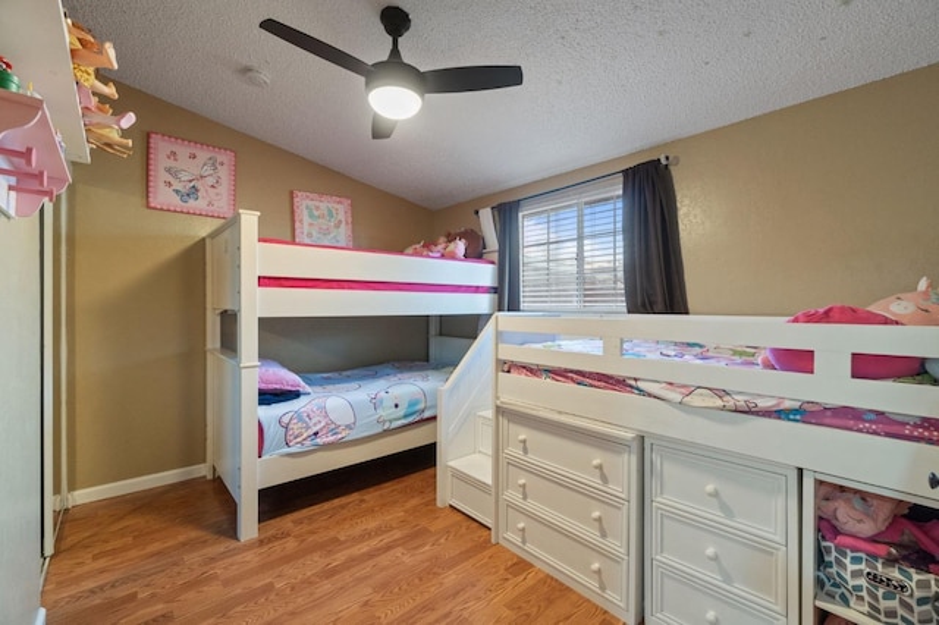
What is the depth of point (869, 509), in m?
1.13
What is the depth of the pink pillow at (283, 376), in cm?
238.7
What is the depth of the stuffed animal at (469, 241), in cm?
350.8
